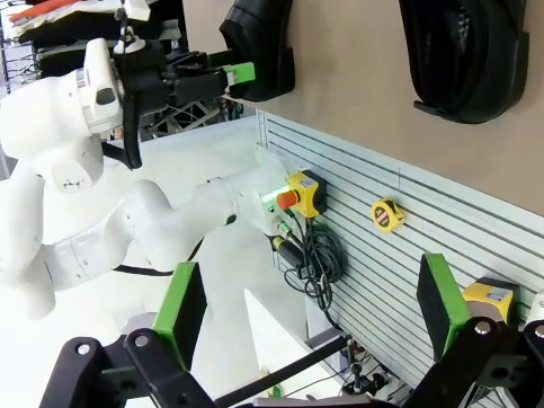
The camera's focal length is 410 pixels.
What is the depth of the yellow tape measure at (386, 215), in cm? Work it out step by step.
True size: about 6.3 cm
Edge pixels: (374, 203), (398, 227)
Apparent size = sqrt((398 - 374)^2 + (227 - 203)^2) = 34 px
Depth = focal length * true size / apparent size = 410 * 6.3 / 34 = 76.0 cm
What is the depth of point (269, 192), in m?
0.97
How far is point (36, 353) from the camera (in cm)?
128.0
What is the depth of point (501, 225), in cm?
52.8
